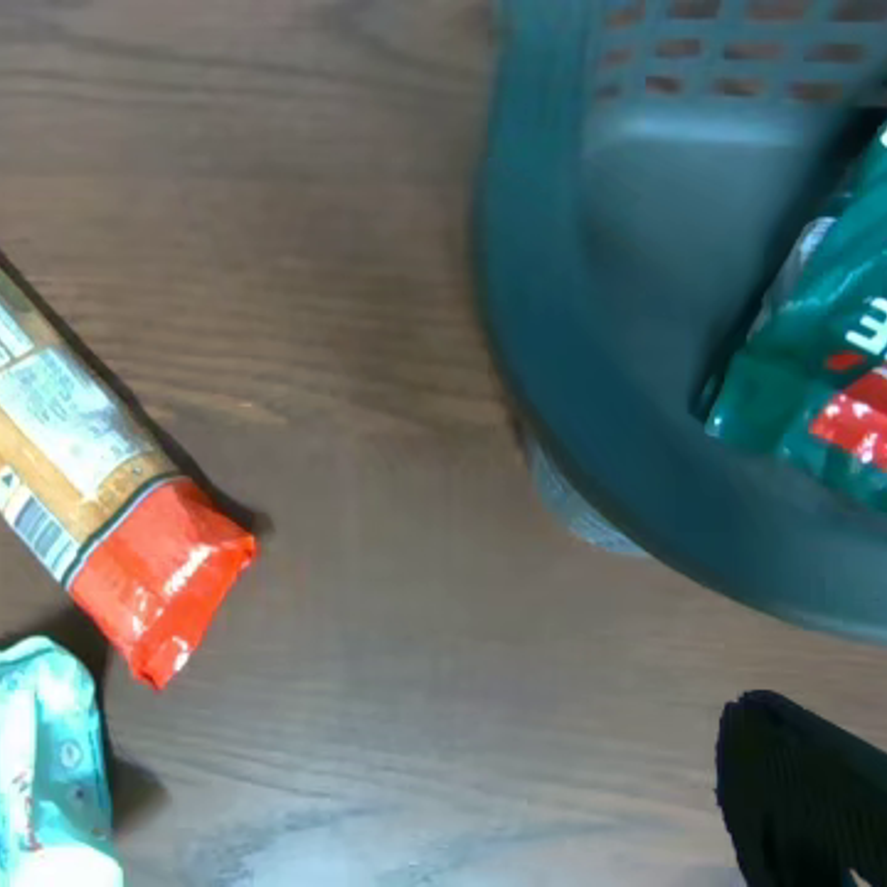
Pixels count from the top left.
From the wrist camera's view, if the gripper slides left, is it moving toward or away from the red-ended packet seen at [124, 530]?
toward
For a person standing where the camera is and facing the same way, which hand, right or left, is farther from the red-ended packet seen at [124, 530]?
right
